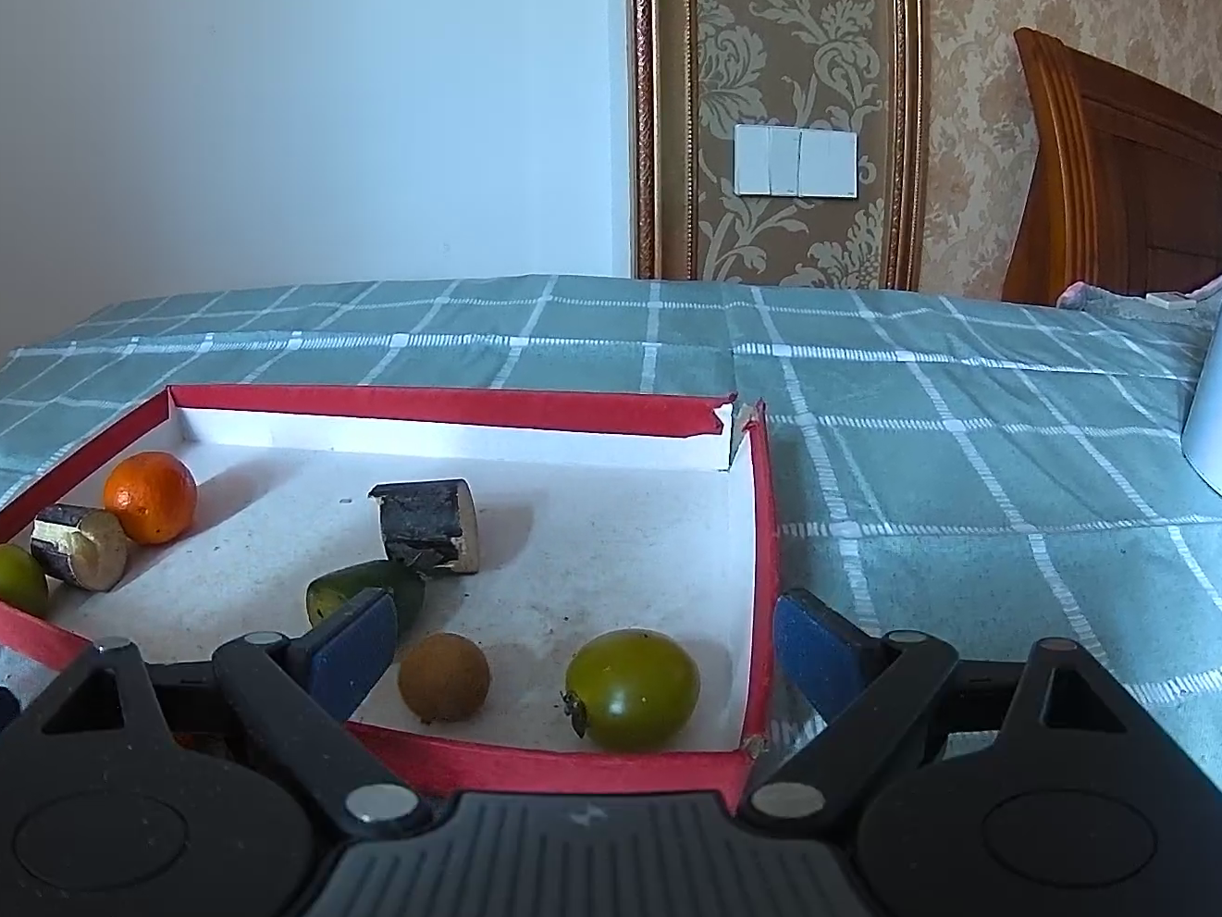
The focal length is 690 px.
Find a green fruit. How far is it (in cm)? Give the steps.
Position in the image: (631, 683)
Edges: (565, 690), (698, 690)
Span in pixels = 698 - 565 = 133 px
Actual span ≈ 3.5 cm
Depth = focal length * actual span / span in pixels = 690 * 3.5 / 133 = 18.2 cm
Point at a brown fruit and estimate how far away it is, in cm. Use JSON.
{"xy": [446, 671], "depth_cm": 18.6}
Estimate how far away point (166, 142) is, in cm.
74.6
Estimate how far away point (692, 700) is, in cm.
17.3
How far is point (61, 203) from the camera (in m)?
0.744
